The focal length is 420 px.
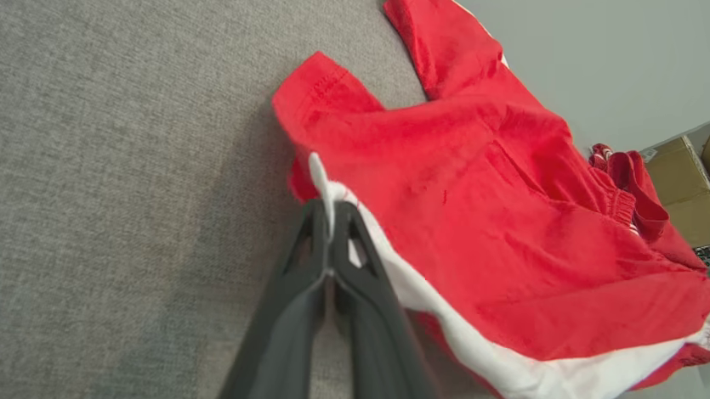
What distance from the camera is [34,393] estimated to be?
88mm

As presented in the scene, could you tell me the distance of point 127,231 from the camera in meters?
0.11

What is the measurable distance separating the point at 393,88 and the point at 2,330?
0.668 ft

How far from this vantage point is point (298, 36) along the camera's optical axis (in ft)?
0.64

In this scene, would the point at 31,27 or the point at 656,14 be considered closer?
the point at 31,27

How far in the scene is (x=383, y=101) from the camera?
0.737 feet

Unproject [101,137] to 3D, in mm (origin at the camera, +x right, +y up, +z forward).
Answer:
(-74, 18, 115)

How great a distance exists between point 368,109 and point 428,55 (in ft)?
0.32

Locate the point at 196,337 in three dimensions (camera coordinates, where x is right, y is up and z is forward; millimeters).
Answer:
(-46, -40, 118)

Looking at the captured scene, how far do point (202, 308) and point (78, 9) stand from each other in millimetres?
103

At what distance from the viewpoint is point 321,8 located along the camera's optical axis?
0.721ft

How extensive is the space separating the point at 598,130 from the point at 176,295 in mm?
1078

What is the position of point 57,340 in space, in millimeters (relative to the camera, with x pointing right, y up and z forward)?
(-72, -35, 94)

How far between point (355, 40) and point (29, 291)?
19.3 centimetres

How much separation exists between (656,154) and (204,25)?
1251 mm

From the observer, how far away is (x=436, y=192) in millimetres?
203

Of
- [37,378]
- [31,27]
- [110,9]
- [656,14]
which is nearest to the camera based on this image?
[37,378]

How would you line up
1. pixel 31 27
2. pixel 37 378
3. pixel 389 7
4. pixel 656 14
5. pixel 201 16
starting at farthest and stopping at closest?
pixel 656 14 → pixel 389 7 → pixel 201 16 → pixel 31 27 → pixel 37 378

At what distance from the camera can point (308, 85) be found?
176mm

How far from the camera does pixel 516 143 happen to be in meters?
0.28

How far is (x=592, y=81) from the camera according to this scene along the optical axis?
861 millimetres

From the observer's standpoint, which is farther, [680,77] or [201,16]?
[680,77]

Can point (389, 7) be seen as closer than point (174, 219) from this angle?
No
